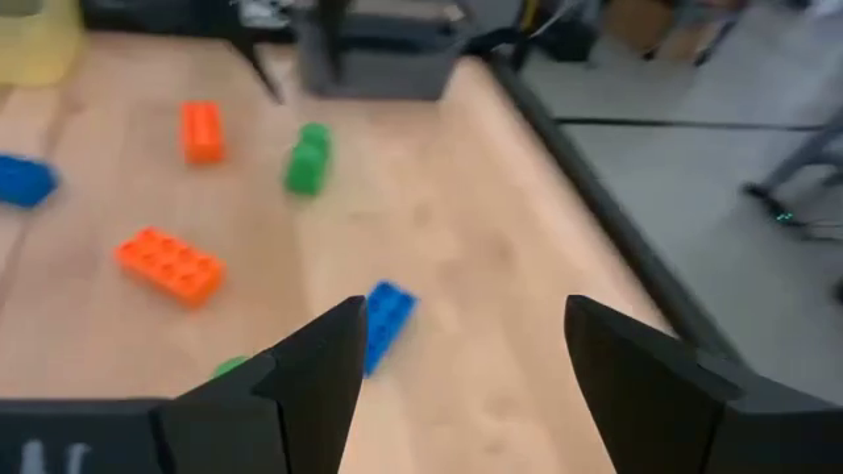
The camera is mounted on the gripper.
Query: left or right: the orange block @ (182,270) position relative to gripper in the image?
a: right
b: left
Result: b
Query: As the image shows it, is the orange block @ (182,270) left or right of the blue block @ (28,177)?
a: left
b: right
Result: b
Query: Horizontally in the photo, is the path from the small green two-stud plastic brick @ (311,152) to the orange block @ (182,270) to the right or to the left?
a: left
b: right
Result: a
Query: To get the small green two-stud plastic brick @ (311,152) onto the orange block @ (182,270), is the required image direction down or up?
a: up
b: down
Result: b
